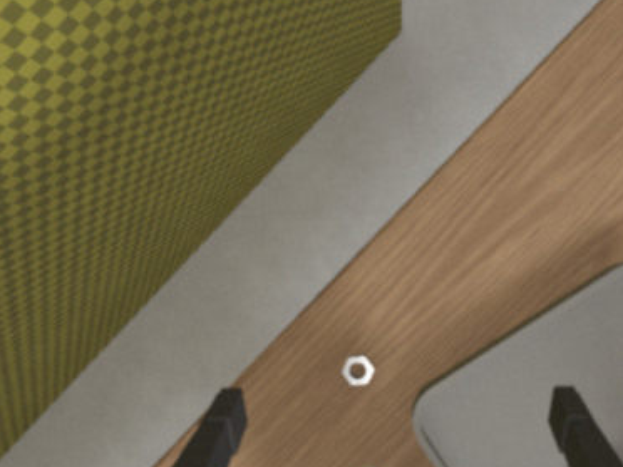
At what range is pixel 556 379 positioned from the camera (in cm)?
22.7

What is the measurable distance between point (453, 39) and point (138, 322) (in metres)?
0.783

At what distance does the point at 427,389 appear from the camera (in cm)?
22.9

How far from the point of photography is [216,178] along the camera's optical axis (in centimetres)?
85.6

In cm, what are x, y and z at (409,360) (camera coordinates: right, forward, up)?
(4.7, 24.2, -6.1)

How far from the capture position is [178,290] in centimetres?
104.0

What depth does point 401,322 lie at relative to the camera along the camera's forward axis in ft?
0.800

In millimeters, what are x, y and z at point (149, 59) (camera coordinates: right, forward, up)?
(-138, 535, 152)

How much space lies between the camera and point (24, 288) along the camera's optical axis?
668 mm

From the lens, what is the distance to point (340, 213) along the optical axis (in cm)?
99.9

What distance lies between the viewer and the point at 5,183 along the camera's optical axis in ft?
1.686
